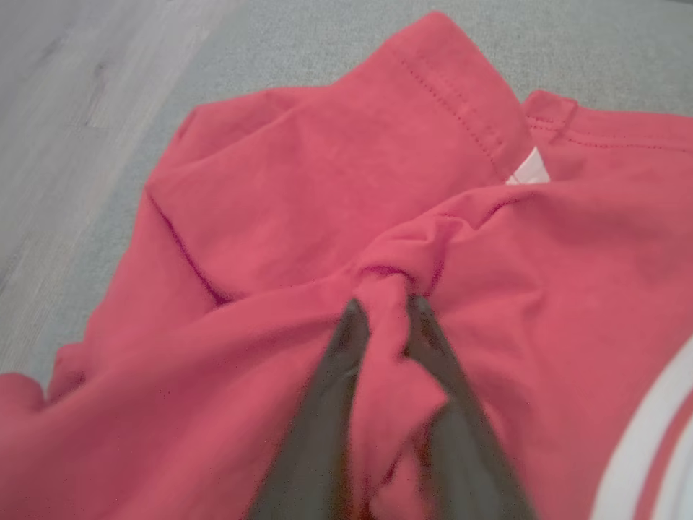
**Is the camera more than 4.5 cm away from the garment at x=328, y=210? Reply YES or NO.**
YES.

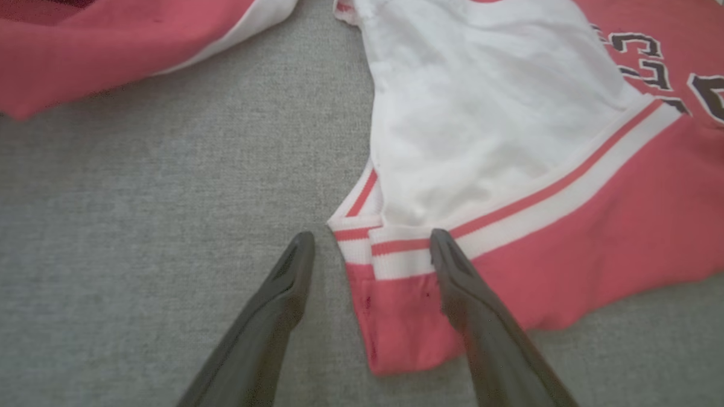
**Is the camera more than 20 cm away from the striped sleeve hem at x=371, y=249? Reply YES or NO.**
NO.

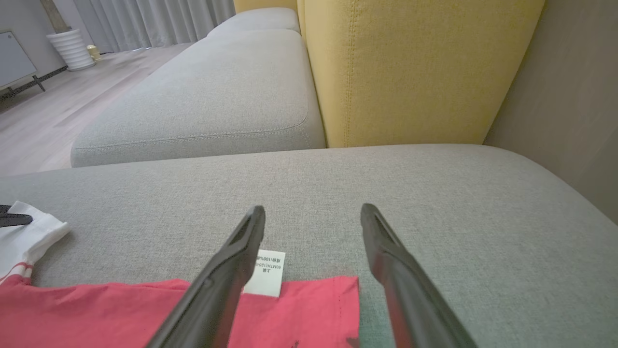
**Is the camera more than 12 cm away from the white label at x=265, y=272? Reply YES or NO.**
YES.

